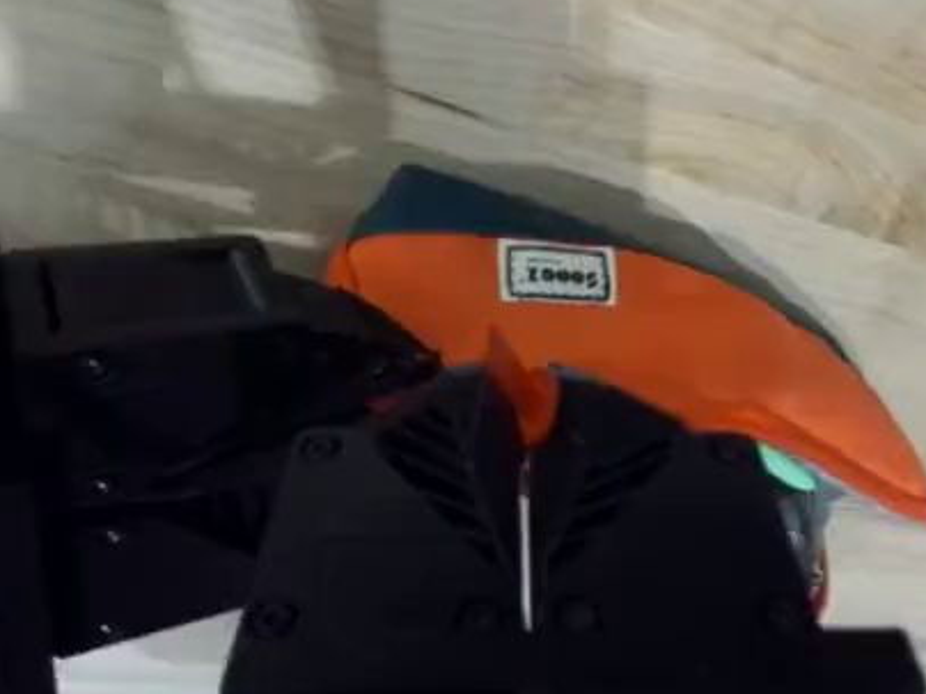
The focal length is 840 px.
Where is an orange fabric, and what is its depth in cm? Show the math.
Location: (691, 342)
Endpoints: (351, 244), (895, 424)
Span in pixels = √((895 − 351)² + (424 − 244)²) = 573 px
Actual span ≈ 19.7 cm
Depth = focal length × actual span ÷ span in pixels = 840 × 19.7 ÷ 573 = 28.9 cm
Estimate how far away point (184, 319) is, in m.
0.159
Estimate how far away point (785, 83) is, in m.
0.287
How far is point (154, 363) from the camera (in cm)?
15.4
